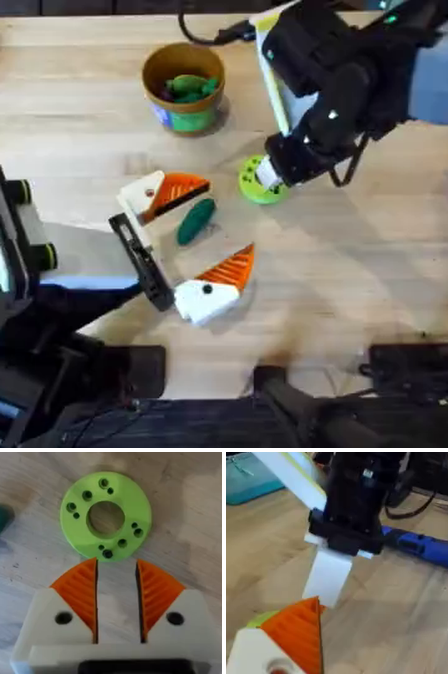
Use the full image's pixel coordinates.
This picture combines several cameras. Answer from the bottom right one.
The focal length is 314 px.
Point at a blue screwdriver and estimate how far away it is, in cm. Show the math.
Position in the image: (431, 549)
Opposite edges: (430, 563), (437, 538)
Size in pixels = √((437 − 430)² + (563 − 538)²) = 26 px
Actual size ≈ 4.7 cm
Distance from the camera = focal length × actual size ÷ size in pixels = 314 × 4.7 ÷ 26 = 56.8 cm
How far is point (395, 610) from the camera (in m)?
0.464
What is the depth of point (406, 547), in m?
0.597
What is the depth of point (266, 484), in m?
0.812
